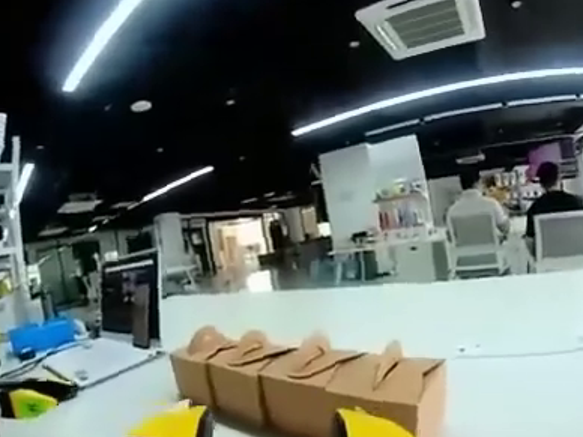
(1) Would pixel column 84, row 92 be more than 1 m from the camera in this shot?
Solution: yes
(2) Is it the case that pixel column 374, row 152 is closer to the camera than pixel column 419, row 218?
Solution: no
(3) Looking at this photo, what's the depth of pixel column 111, row 242? Report lengths in metres. A rough figure will do. Digits only.
Solution: 4.8
(4) Where along the depth axis is pixel column 286, row 110, counting from the camera? Report lengths in metres. A rough figure will do. Digits only.
Solution: 3.9
(5) Does pixel column 365, row 26 or pixel column 371, row 320 sit farther from the camera?
Solution: pixel column 365, row 26
(6) Any idea how far pixel column 371, row 320 is from pixel column 111, row 242? Report lengths in metres. A rough figure will do. Digits only.
Solution: 5.3
